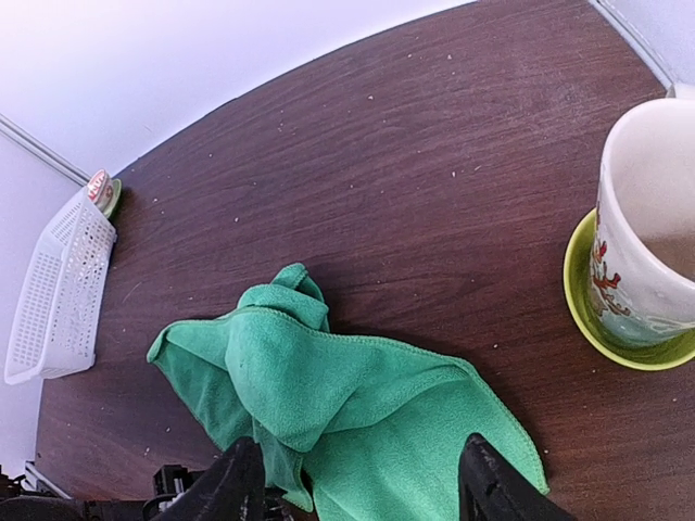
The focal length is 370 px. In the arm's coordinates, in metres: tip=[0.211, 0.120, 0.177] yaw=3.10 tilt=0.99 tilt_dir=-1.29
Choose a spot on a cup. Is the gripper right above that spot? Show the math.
Cup: at (641, 293)
Spot straight below the gripper: (466, 441)
Gap right in the picture ≈ 0.101 m
Gap up in the picture ≈ 0.046 m
Picture right, in the arm's axes = (cos(yaw), sin(yaw)) = (cos(3.10), sin(3.10)) = (-0.999, 0.042)
Picture up, in the arm's axes = (-sin(yaw), cos(yaw)) = (-0.042, -0.999)
Move = gap right × picture right + gap up × picture up = 0.101 × (-0.999, 0.042) + 0.046 × (-0.042, -0.999) = (-0.103, -0.042) m
Goal = tip + move = (0.211, 0.120) + (-0.103, -0.042) = (0.108, 0.078) m
Length of the move = √((-0.103)² + (-0.042)²) = 0.111 m
Lined up (within 0.02 m)? 0.111 ≥ 0.02, so no
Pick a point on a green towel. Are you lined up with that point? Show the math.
Green towel: at (375, 415)
Spot straight below the gripper: (466, 441)
Gap right in the picture ≈ -0.059 m
Gap up in the picture ≈ 0.024 m
Picture right, in the arm's axes = (cos(yaw), sin(yaw)) = (cos(3.10), sin(3.10)) = (-0.999, 0.042)
Picture up, in the arm's axes = (-sin(yaw), cos(yaw)) = (-0.042, -0.999)
Move = gap right × picture right + gap up × picture up = -0.059 × (-0.999, 0.042) + 0.024 × (-0.042, -0.999) = (0.058, -0.026) m
Goal = tip + move = (0.211, 0.120) + (0.058, -0.026) = (0.269, 0.094) m
Length of the move = √(0.058² + (-0.026)²) = 0.064 m
Lined up (within 0.02 m)? 0.064 ≥ 0.02, so no
